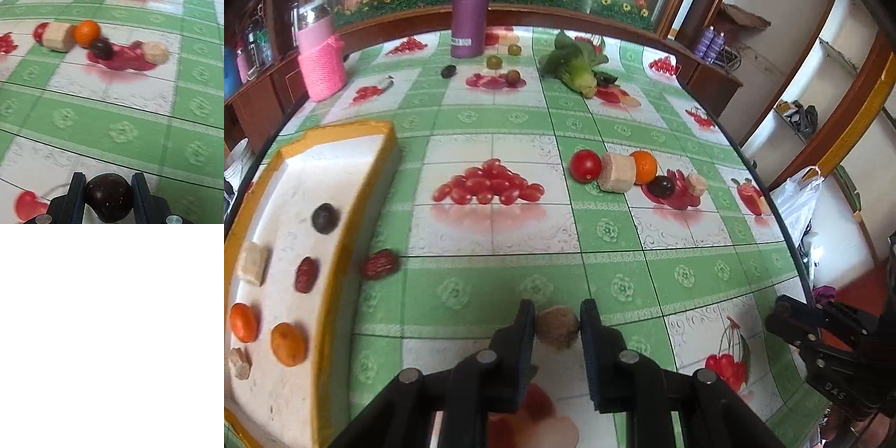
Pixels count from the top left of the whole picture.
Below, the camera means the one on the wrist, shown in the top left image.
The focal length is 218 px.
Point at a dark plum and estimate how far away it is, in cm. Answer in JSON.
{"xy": [108, 197], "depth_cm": 10.5}
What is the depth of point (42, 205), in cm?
15.8
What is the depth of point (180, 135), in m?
0.185
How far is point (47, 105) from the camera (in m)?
0.215
